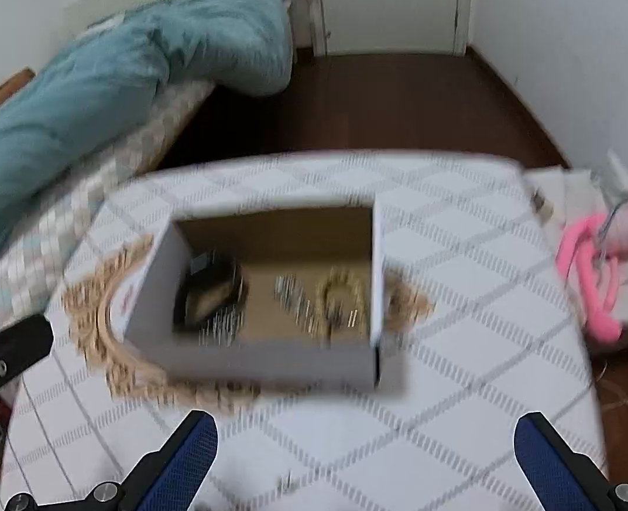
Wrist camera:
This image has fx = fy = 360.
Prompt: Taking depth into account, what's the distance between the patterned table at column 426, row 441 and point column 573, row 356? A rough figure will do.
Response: Around 145 mm.

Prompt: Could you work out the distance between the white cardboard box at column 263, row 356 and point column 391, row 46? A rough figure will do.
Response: The distance is about 2280 mm.

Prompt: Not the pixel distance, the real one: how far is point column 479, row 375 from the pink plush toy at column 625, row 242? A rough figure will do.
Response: I get 598 mm.

